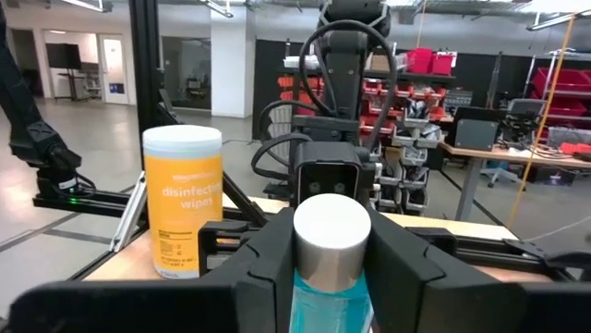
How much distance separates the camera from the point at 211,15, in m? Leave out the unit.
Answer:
4.91
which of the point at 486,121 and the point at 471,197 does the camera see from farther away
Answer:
point at 471,197
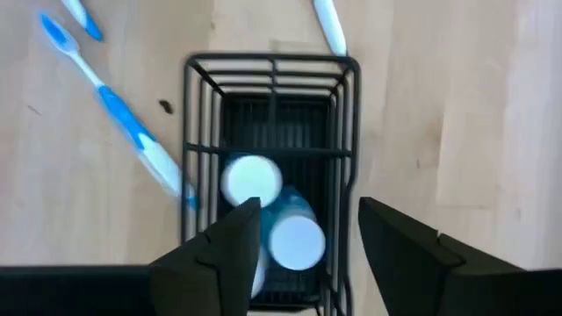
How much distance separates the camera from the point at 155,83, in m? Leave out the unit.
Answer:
0.22
